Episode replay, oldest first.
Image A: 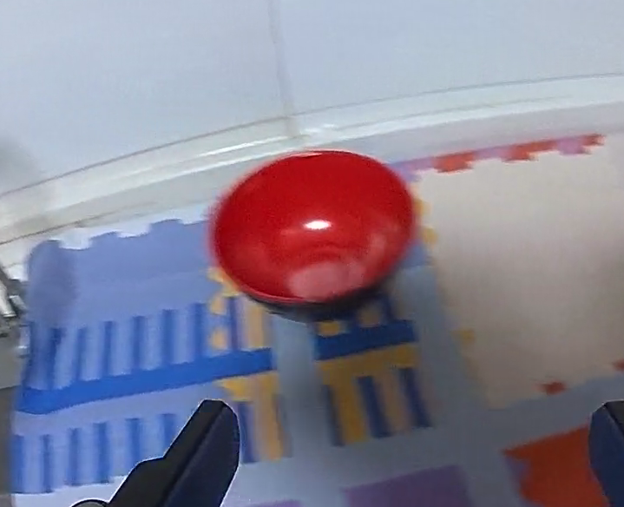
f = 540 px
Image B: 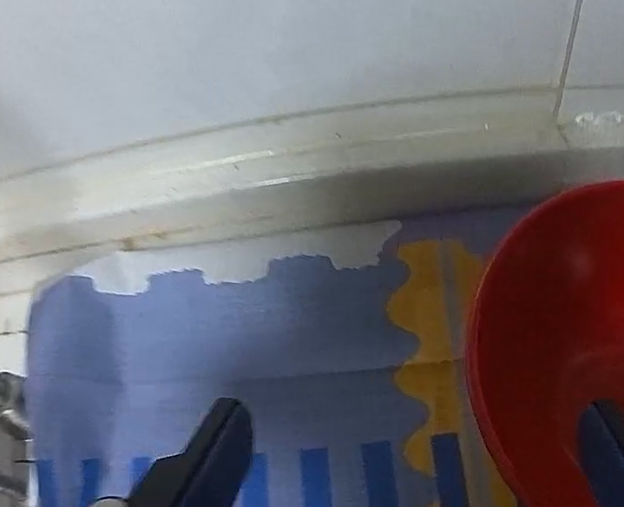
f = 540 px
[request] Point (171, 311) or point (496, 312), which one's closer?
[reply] point (496, 312)
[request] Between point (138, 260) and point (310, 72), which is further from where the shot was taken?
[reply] point (138, 260)
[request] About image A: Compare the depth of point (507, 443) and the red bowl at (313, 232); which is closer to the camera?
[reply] point (507, 443)
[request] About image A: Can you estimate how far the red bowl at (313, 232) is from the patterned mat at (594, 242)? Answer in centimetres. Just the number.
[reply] 19.0
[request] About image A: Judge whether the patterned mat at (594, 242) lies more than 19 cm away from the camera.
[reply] yes
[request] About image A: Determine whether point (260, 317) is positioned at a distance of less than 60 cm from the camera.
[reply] yes
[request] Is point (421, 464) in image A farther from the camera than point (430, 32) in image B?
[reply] yes
